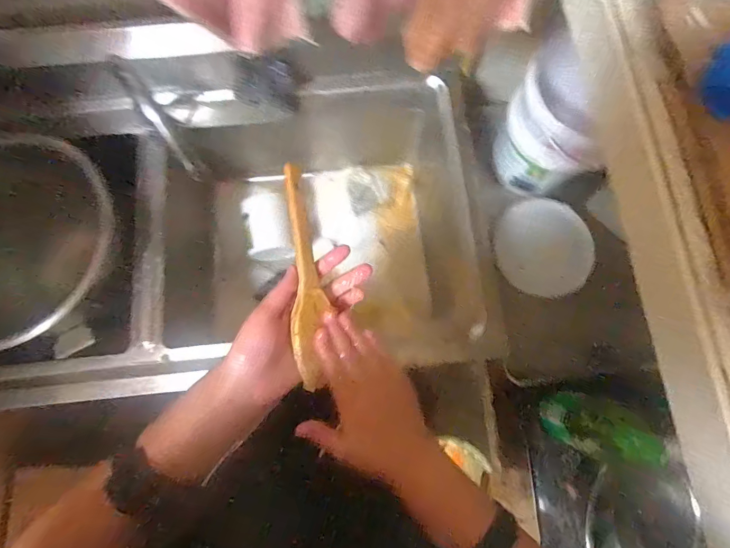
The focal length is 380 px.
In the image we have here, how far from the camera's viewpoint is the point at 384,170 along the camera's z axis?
2.985 ft

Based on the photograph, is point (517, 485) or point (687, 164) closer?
point (687, 164)

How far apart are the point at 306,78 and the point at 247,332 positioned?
0.58 m

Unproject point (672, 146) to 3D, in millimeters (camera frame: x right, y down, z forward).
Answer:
(246, -102, 295)

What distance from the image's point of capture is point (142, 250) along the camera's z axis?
0.68 metres

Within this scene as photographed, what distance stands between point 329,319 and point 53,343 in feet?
1.85

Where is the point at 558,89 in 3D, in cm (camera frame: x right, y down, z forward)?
(30.7, -29.1, 58.2)

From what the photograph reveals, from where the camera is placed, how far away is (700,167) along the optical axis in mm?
291

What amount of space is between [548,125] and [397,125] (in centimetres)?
31.6

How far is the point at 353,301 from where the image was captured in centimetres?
37.8

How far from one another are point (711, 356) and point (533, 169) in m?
0.55

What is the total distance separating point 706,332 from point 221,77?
2.669 feet

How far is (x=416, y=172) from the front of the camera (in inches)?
34.37

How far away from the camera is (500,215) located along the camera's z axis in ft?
2.63

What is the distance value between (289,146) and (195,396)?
695 mm

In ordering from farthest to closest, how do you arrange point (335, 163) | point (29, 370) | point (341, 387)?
point (335, 163)
point (29, 370)
point (341, 387)

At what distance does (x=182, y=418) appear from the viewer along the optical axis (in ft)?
1.11

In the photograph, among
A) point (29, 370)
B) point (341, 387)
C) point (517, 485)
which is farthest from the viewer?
point (517, 485)

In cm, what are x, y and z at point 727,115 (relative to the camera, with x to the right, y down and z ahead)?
(28.7, -12.5, 29.0)

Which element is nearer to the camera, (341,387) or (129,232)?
(341,387)

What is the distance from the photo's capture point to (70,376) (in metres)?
0.66

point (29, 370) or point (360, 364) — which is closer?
point (360, 364)

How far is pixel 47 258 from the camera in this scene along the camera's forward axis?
2.108 feet
